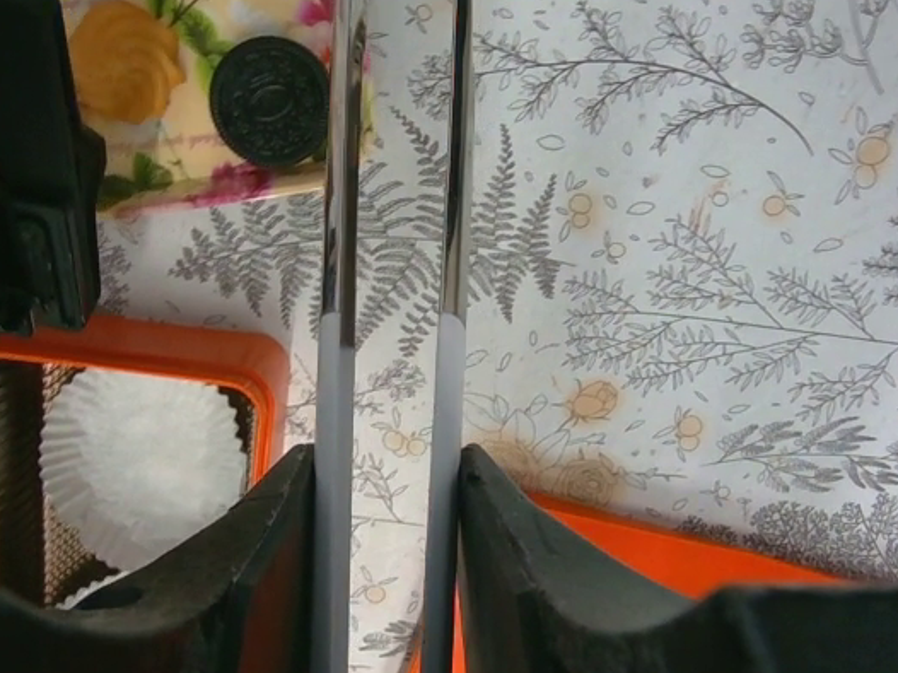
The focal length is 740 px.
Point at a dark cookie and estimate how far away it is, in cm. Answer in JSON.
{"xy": [268, 98], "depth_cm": 26.9}
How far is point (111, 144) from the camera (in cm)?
28.5
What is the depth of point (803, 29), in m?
0.28
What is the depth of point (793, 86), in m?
0.28
